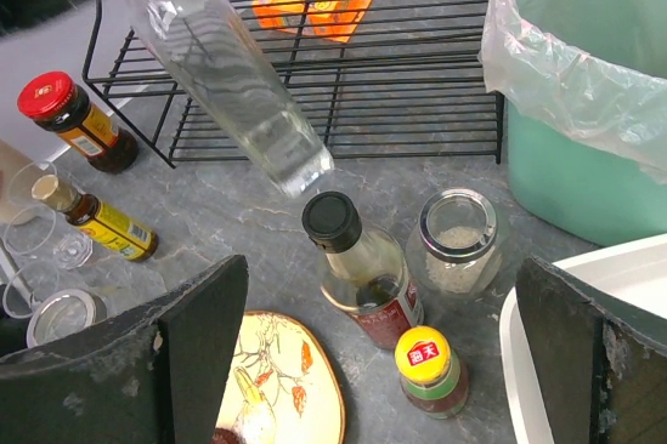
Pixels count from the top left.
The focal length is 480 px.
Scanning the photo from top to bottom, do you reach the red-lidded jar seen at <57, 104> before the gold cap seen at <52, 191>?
yes

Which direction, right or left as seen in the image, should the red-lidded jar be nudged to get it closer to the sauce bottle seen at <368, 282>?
right

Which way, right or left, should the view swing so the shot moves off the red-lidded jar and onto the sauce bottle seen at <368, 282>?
right

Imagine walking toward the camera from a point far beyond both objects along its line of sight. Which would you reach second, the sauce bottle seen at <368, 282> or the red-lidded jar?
the sauce bottle

